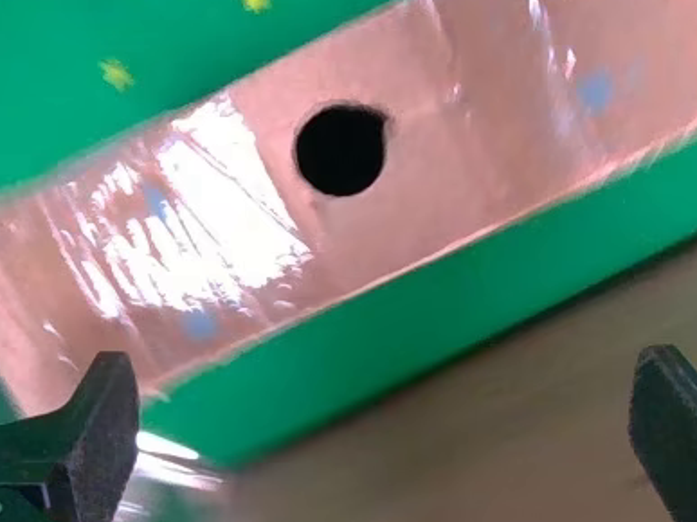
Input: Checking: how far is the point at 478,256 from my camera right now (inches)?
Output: Around 16.7 in.
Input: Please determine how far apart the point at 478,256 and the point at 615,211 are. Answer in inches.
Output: Around 3.0 in.
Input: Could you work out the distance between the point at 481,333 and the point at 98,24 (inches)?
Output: Around 9.9 in.
